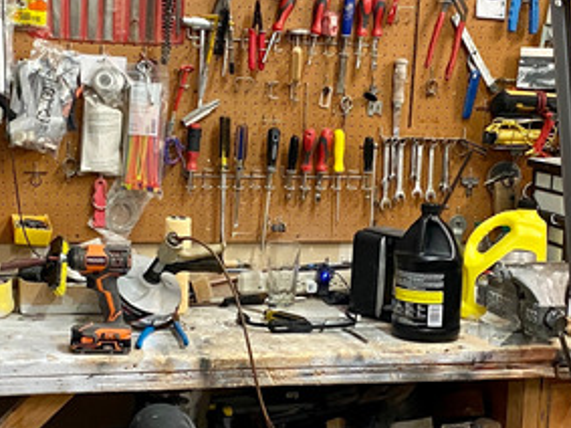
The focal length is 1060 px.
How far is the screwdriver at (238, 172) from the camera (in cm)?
269.1
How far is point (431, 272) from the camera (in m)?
2.338
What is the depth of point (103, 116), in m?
2.578
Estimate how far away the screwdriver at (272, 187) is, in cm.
270.5
